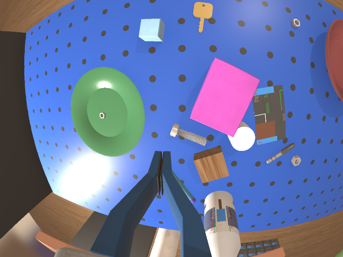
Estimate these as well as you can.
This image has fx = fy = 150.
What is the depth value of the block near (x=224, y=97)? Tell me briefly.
It's about 14.7 cm away.
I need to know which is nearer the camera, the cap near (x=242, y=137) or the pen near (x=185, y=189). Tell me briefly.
It's the cap.
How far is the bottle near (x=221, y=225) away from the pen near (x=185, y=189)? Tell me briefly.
Straight line: 9.3 cm.
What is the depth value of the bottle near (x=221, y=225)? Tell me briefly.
The bottle near (x=221, y=225) sits about 17.4 cm away.
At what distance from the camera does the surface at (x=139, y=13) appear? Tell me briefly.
Close to 18.2 cm.
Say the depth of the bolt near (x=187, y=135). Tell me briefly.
Around 21.3 cm.
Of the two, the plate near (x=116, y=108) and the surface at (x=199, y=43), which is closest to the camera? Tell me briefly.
The surface at (x=199, y=43).
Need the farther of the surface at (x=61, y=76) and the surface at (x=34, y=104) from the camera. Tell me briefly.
The surface at (x=34, y=104), I'd say.
